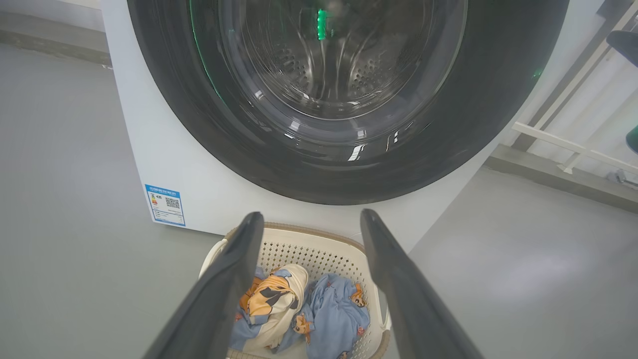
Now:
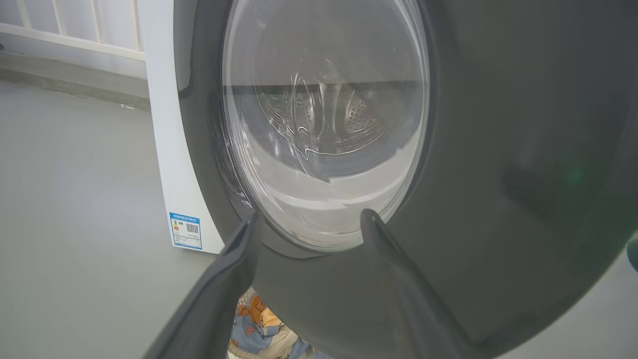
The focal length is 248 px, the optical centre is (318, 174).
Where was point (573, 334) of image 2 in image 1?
[578, 322]
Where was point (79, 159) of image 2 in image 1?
[53, 124]
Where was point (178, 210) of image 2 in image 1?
[154, 183]
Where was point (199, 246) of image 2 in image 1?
[182, 223]
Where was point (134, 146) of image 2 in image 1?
[114, 111]
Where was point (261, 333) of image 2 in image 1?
[249, 321]
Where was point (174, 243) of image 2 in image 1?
[154, 219]
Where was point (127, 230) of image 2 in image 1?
[103, 202]
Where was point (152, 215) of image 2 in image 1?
[132, 186]
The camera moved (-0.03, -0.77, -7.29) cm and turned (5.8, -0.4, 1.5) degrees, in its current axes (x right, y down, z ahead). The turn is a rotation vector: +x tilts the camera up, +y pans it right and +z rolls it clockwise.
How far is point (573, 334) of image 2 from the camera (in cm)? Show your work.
In image 1: (578, 322)
Lens distortion: too large to triangulate
Depth by eye ~ 65.8 cm
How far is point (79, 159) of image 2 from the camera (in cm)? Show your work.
In image 1: (53, 124)
Lens distortion: too large to triangulate
Depth by eye ~ 80.2 cm
